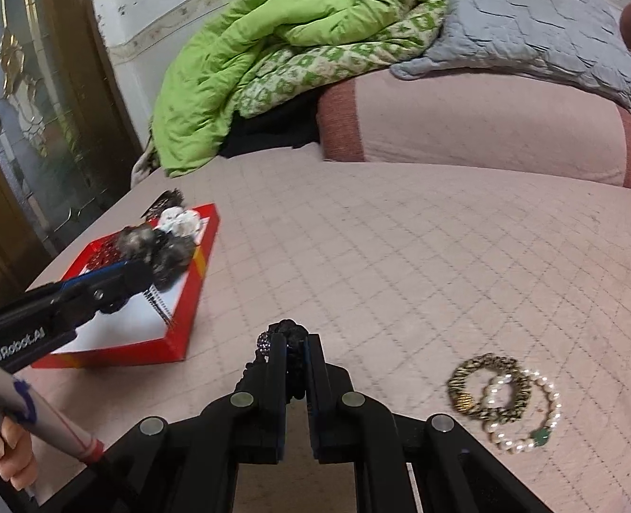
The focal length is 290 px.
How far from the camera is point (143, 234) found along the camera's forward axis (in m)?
0.298

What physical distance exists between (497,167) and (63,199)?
4.213 feet

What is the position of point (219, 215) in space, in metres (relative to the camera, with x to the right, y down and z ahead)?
(-0.153, -0.067, 0.445)

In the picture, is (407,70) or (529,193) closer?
(529,193)

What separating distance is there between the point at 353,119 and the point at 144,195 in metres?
0.516

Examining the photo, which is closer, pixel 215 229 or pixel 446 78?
pixel 215 229

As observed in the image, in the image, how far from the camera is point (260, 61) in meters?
0.589

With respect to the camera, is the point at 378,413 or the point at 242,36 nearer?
the point at 378,413

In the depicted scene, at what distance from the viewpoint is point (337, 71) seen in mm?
505

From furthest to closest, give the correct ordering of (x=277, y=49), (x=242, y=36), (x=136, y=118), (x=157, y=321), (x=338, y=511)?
(x=136, y=118), (x=277, y=49), (x=242, y=36), (x=157, y=321), (x=338, y=511)

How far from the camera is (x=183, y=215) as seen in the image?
1.295ft

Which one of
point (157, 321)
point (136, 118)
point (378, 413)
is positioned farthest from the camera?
point (136, 118)

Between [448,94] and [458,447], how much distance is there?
572mm

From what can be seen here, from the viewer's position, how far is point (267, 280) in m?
0.303

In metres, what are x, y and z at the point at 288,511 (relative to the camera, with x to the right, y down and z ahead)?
(-0.012, 0.152, 0.123)

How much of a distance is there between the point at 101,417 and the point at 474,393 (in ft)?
1.017

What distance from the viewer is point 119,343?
0.242m

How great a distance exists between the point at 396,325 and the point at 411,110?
434mm

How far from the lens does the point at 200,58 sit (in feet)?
1.910

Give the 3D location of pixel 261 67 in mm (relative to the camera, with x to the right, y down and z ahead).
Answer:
(-120, -462, 590)

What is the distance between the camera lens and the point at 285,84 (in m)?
0.544

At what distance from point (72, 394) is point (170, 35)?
115.6 centimetres

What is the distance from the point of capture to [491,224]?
31.5 centimetres
